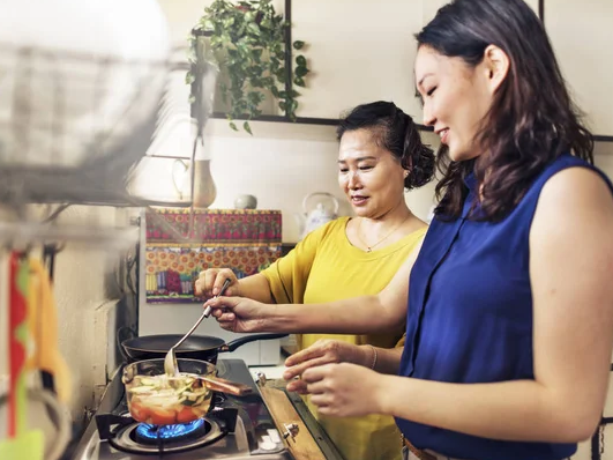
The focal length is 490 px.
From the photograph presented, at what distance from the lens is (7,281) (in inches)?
15.8

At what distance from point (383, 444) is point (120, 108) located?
3.03 feet

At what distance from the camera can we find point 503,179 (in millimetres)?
671

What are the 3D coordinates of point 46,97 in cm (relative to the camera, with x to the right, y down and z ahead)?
(-24, -12, 44)

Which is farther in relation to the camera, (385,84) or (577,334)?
(385,84)

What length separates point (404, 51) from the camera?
6.28ft

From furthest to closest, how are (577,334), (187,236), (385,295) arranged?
(385,295), (187,236), (577,334)

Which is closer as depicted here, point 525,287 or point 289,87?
point 525,287

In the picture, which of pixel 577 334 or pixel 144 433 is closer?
pixel 577 334

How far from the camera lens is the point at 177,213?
0.76 metres

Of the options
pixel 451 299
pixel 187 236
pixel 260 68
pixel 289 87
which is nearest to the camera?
pixel 451 299

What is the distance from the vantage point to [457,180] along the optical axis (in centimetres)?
89

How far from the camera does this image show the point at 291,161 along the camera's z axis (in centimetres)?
204

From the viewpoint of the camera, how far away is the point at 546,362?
1.87ft

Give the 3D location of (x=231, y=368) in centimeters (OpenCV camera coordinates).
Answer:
(-19, 34, 121)

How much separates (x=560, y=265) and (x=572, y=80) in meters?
1.81

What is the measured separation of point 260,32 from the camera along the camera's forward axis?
5.17ft

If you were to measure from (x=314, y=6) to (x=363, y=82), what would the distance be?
33cm

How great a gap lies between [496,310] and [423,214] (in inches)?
63.6

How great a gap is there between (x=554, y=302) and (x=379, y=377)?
223 millimetres

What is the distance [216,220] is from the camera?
1.56 m

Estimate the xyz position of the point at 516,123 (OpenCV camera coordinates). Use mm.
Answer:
(281, -143, 667)

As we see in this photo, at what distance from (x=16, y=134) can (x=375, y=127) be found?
950 millimetres
